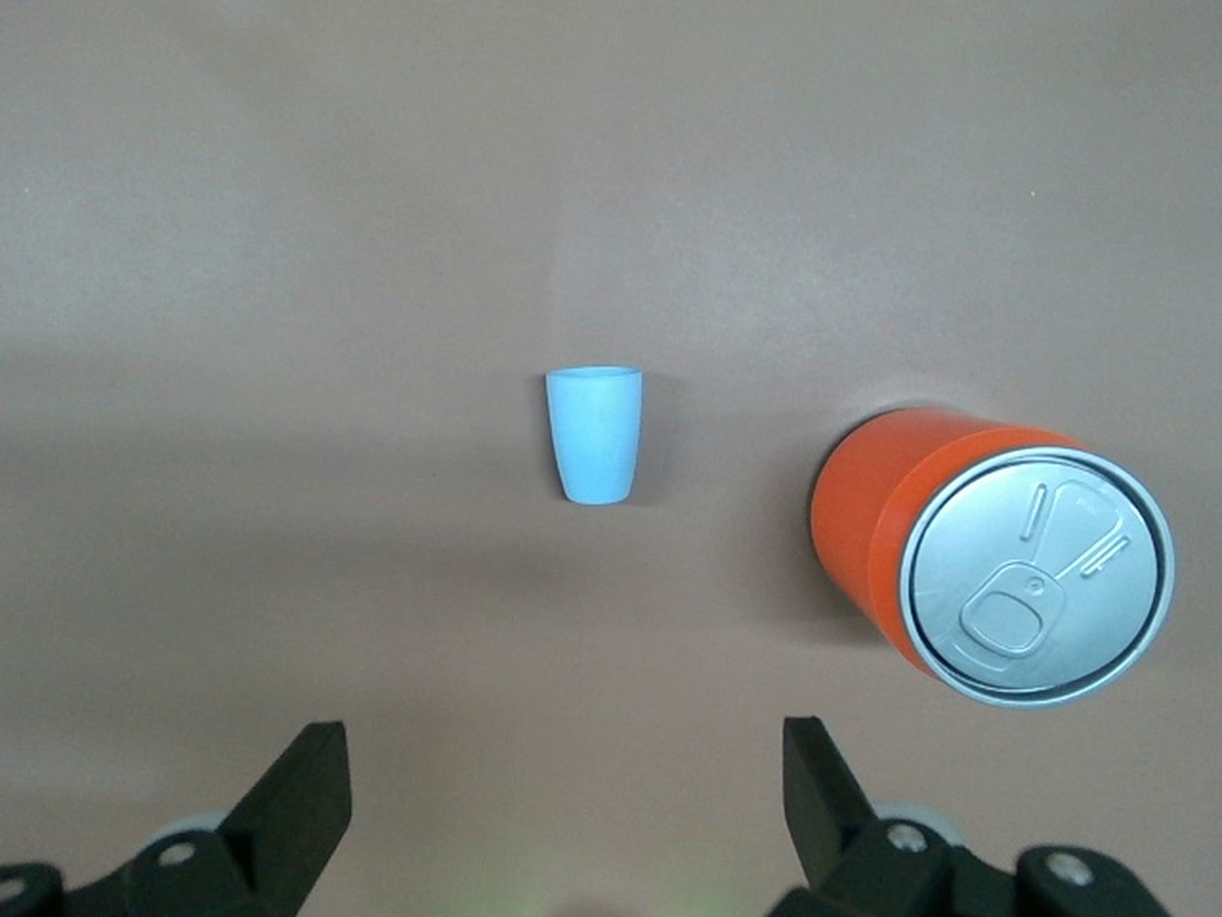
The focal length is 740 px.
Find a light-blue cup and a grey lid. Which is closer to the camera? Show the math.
Light-blue cup: at (592, 400), depth ≈ 57.5 cm
Grey lid: at (1037, 574), depth ≈ 44.7 cm
Compare the depths: 44.7 < 57.5
Closer: grey lid
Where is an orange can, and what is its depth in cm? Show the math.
Position in the image: (1003, 553)
Edge pixels: (922, 667), (1055, 435)
Size in the image = √((1055 − 922)² + (667 − 435)²) = 267 px
True size ≈ 16.3 cm
Distance from the camera = focal length × true size ÷ size in the image = 740 × 16.3 ÷ 267 = 45.2 cm
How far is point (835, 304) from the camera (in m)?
0.616
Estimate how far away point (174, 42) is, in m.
0.604
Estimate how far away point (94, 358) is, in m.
0.650
